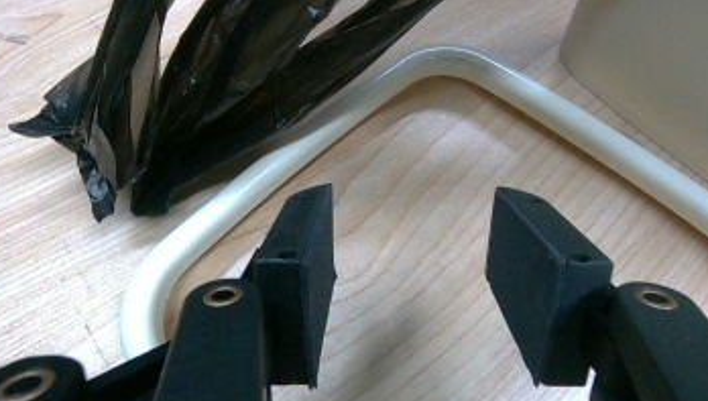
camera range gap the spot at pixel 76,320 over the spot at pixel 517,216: 50 millimetres.
